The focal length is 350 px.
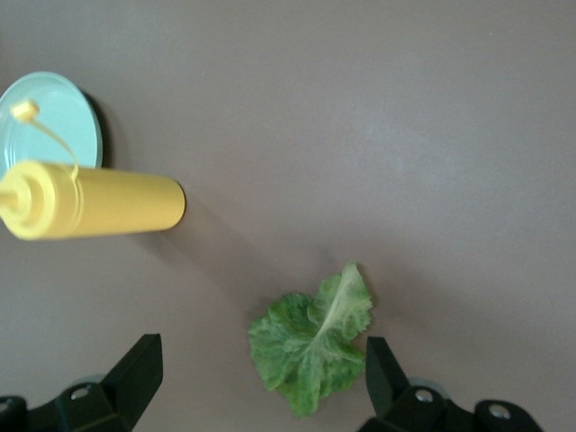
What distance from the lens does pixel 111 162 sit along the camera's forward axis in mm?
445

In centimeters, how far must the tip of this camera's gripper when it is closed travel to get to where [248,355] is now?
25.0

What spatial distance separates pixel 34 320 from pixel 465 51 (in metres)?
0.634

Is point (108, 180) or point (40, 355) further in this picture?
point (40, 355)

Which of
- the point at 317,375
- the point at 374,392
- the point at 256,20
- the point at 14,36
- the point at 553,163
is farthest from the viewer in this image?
the point at 14,36

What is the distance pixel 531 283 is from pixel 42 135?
60.1 centimetres

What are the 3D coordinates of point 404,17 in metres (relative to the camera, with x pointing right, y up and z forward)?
(0.110, 0.192, 0.331)

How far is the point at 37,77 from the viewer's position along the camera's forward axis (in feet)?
1.471

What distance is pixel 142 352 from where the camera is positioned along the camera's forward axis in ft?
0.429

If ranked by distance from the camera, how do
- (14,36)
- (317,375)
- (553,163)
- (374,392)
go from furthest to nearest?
(14,36) > (317,375) > (553,163) > (374,392)

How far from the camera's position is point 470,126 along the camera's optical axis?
315mm

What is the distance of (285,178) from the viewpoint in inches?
14.63

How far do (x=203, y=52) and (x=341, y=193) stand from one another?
23.0 cm

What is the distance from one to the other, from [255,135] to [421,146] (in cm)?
17.2

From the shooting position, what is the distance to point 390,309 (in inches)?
13.46

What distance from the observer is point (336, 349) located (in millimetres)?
338

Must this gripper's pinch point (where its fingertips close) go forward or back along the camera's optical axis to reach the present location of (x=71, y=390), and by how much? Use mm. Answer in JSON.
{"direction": "back", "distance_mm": 59}

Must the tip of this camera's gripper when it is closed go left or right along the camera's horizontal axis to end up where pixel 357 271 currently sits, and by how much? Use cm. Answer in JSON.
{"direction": "right", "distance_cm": 7.3}

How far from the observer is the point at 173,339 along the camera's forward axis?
42.2 cm

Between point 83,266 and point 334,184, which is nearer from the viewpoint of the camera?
point 334,184

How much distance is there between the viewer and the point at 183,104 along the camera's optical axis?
40.9cm

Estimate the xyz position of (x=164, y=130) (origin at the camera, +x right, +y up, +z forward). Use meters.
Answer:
(-0.152, 0.104, 0.418)

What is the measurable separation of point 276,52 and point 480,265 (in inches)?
11.59

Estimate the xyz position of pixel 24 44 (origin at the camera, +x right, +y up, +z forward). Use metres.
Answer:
(-0.375, 0.245, 0.489)

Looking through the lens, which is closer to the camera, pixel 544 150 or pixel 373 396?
pixel 373 396

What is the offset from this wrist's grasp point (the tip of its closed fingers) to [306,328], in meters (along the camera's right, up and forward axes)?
(0.027, -0.054, 0.193)

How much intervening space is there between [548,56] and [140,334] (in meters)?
0.519
